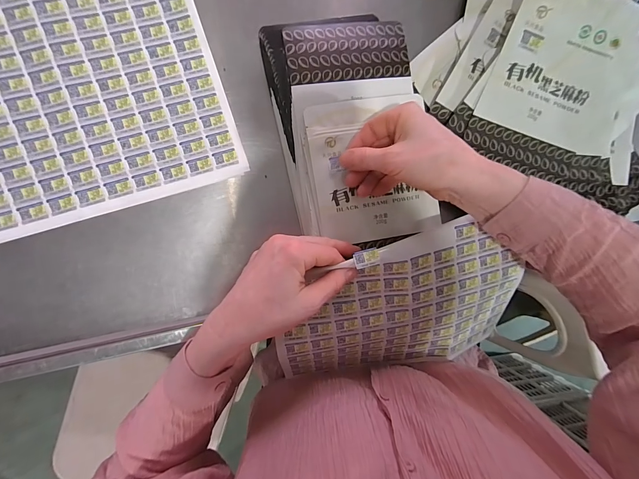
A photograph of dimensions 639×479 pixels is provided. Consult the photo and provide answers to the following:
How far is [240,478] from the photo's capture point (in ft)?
0.905

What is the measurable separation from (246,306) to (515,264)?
294 millimetres

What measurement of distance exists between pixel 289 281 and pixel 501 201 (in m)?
0.189

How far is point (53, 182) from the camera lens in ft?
1.035

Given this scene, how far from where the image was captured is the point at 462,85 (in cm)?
35.8

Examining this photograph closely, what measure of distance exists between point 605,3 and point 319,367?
1.644 ft

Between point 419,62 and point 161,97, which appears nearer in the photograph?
point 161,97

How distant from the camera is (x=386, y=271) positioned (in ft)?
1.045

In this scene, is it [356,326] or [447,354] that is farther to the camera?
[447,354]

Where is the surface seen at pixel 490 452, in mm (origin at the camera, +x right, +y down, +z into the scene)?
(132, 164, 241)

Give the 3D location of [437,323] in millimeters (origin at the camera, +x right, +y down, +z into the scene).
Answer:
(133, 94, 351)

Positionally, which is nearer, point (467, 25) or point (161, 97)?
point (161, 97)

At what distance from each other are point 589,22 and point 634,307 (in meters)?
0.295

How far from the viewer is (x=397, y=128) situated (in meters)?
0.294

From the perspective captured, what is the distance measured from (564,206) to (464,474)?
0.218 meters

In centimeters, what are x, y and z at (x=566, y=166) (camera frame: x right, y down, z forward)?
(29.8, -8.8, 37.6)

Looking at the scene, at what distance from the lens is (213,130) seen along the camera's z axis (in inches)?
13.21

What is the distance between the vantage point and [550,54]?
13.37 inches

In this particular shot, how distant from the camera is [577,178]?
38.3 centimetres

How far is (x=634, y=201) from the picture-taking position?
15.92 inches

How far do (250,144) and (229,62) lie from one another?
0.287 feet
